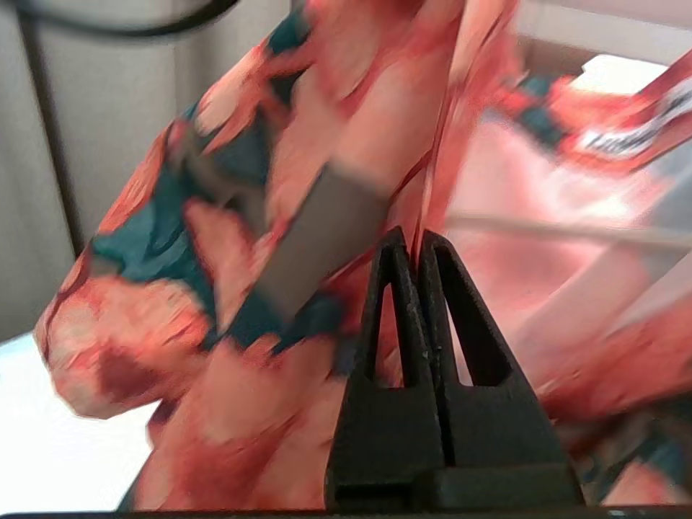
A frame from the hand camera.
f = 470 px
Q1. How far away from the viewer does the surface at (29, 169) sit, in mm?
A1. 964

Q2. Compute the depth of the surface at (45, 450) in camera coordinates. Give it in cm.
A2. 44.7

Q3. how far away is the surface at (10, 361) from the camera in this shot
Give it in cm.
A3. 53.4

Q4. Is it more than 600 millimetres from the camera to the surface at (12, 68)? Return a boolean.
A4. True

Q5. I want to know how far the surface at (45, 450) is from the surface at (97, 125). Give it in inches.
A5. 30.7

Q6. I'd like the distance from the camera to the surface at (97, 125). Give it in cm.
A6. 101.7

